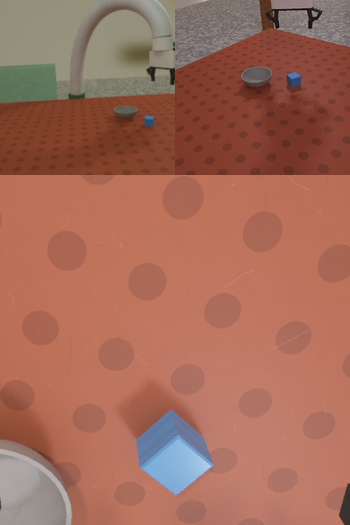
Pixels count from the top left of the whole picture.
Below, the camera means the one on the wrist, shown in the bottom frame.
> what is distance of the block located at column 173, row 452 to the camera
approx. 24.8 centimeters
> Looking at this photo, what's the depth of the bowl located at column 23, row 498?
approx. 27.7 centimeters
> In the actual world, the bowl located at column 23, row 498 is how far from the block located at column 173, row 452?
approx. 10.8 centimeters
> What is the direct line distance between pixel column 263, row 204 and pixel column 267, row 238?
approx. 1.7 centimeters
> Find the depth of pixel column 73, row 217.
approx. 22.1 centimeters
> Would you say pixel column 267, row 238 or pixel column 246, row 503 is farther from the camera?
pixel column 246, row 503
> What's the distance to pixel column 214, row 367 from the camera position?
approx. 26.5 centimeters
